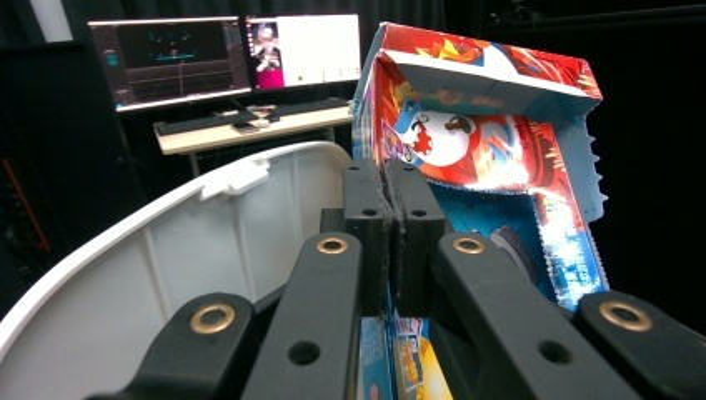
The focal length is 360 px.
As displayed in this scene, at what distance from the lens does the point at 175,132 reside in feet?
4.985

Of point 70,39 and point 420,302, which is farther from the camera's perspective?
point 70,39

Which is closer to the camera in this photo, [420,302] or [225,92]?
[420,302]

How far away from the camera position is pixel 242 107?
5.961 feet

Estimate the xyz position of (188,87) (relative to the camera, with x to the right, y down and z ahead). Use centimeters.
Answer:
(-74.7, -51.3, 163.6)

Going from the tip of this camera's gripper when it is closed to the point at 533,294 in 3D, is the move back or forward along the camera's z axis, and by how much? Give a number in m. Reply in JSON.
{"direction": "back", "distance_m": 0.046}

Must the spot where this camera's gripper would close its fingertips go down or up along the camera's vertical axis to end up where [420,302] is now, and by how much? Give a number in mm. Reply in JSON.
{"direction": "down", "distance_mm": 30}

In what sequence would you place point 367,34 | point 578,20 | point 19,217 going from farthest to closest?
point 367,34 > point 19,217 > point 578,20

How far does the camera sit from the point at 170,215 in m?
0.103

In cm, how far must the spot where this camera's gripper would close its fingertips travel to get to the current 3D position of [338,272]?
4.4

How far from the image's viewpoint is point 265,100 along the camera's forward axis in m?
1.886

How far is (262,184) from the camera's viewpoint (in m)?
0.131

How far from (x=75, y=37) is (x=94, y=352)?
1.767 meters

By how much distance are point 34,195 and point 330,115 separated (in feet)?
4.275

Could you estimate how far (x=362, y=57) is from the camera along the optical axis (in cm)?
202.2

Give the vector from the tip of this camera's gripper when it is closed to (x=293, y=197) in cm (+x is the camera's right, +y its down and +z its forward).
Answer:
(-2.9, 0.3, 4.0)

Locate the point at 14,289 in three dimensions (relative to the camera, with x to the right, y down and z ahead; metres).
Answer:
(-1.101, 0.288, 1.167)

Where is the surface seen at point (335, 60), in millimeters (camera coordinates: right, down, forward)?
(-95, -750, 1943)

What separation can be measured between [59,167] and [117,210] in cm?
26.5

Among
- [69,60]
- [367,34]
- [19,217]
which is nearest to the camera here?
[69,60]

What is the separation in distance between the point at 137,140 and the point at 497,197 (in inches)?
72.39

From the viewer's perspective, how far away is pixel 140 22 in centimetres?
146.3

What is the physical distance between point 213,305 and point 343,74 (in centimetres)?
206.4

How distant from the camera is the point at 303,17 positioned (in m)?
1.780

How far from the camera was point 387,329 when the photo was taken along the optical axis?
94 millimetres

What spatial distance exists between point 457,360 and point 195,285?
8.3 cm

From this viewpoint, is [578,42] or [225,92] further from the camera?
[225,92]
